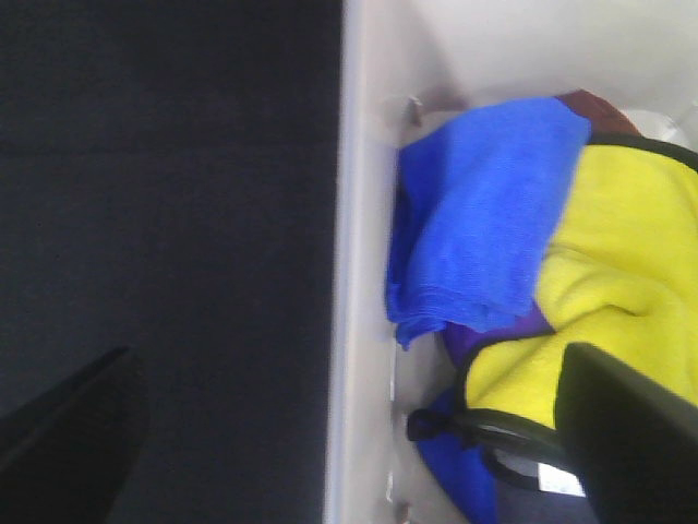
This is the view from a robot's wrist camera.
yellow towel (x, y): x=622, y=283
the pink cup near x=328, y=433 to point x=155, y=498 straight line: Can't see any pink cup
